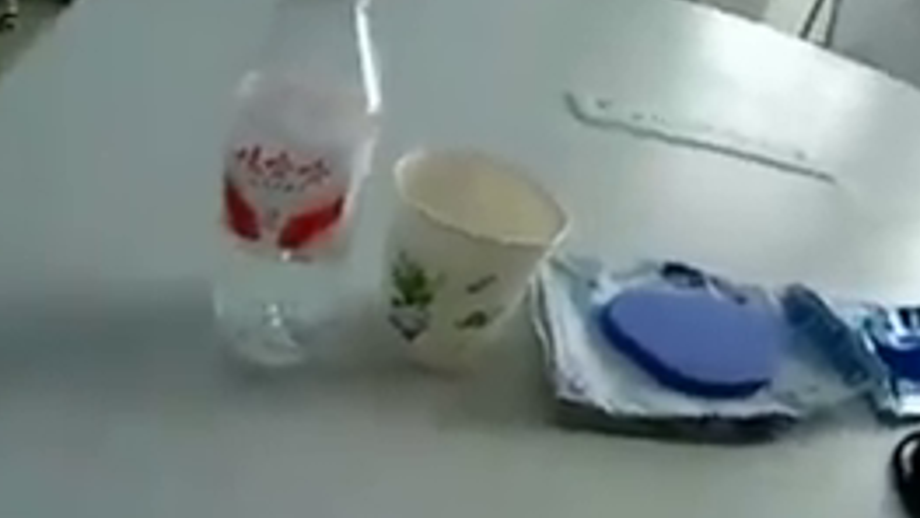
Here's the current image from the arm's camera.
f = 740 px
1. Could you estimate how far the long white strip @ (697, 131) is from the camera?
66.9 centimetres.
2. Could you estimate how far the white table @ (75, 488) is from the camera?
21.9 centimetres.
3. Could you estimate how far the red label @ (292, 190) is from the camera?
24.3 centimetres.
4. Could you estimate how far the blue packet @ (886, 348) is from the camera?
41.6 centimetres.
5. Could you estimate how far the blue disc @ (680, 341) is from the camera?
37.9 centimetres.
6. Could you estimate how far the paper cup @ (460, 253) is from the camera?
27.9 centimetres.
